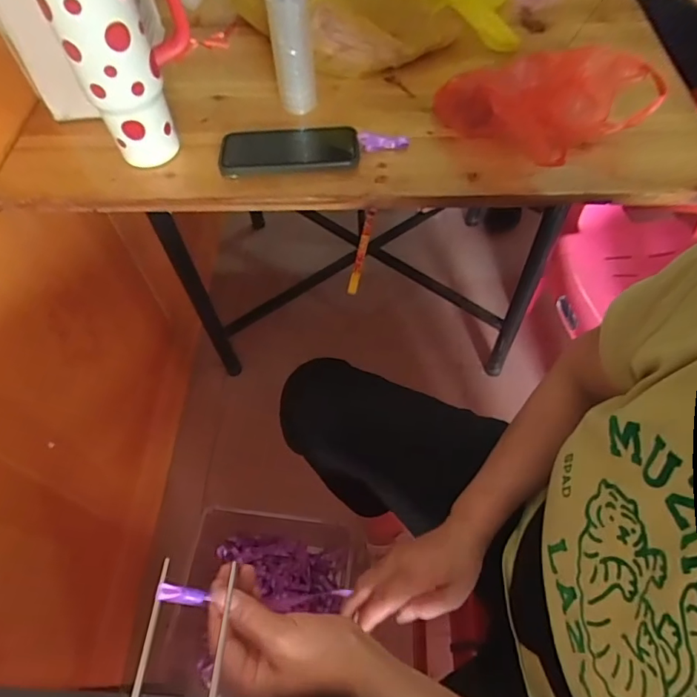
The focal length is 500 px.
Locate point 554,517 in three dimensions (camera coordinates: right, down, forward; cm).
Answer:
(15.3, 12.6, 37.4)

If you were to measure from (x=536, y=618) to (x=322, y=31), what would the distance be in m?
0.72

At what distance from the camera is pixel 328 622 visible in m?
0.36

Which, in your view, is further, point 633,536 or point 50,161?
point 50,161

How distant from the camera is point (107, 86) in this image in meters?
0.52

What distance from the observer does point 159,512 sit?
40.60 inches

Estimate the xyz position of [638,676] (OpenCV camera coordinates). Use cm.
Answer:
(15.8, 17.9, 27.4)

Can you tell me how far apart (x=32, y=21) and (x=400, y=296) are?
94.9 cm

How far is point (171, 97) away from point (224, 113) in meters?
0.09

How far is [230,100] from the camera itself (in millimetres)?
696

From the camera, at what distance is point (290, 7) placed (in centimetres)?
57.3

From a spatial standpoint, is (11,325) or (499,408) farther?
(499,408)

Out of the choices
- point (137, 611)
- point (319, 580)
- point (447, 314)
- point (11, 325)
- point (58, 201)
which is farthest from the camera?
point (447, 314)

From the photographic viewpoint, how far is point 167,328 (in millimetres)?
1226

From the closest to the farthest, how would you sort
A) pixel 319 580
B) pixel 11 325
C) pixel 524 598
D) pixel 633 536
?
1. pixel 633 536
2. pixel 524 598
3. pixel 11 325
4. pixel 319 580

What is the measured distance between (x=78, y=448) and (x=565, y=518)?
0.75m

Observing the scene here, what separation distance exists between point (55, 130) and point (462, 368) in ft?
3.50

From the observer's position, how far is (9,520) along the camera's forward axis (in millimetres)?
659

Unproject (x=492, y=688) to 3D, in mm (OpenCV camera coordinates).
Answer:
(145, 343, 506)

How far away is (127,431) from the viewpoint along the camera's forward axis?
100.2cm

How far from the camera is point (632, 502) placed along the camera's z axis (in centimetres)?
29.7

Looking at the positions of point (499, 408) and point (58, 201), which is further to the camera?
point (499, 408)

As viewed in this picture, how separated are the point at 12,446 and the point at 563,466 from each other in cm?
67.3
